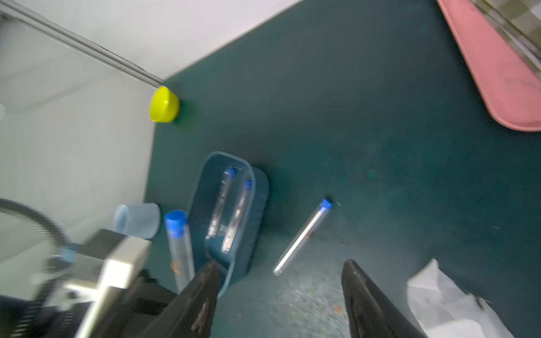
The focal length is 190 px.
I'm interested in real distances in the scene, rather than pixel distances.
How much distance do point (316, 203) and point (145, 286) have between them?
25.6 centimetres

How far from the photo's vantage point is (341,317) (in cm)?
28.0

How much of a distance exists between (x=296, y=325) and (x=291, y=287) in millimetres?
52

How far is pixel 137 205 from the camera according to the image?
0.565 m

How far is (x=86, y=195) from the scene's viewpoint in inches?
22.79

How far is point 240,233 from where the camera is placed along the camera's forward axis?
0.327 m

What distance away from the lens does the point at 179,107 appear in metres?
0.665

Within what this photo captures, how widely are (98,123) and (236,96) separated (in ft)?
1.577

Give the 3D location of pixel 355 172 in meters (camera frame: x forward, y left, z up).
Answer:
(0.307, -0.129, -0.011)

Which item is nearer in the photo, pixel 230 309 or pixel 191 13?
pixel 230 309

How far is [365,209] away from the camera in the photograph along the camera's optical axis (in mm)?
289

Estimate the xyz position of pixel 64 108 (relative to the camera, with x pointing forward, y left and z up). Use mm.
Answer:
(551, 615, 154)

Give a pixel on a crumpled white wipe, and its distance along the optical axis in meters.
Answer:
(448,304), 0.217 meters

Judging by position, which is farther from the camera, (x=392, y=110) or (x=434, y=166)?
(x=392, y=110)

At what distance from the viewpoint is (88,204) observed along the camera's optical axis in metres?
0.581

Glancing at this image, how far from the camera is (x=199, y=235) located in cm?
44.1

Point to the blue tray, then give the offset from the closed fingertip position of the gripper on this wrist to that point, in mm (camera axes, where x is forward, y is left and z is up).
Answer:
[261,198], offset (265, 28, -9)

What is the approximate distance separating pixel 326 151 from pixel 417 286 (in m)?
0.213

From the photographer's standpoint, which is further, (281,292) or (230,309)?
(230,309)
